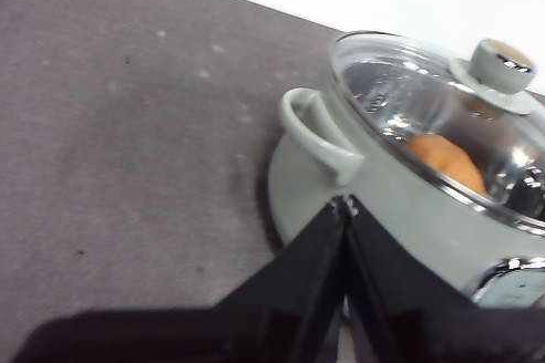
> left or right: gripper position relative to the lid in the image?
left
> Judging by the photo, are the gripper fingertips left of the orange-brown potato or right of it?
left
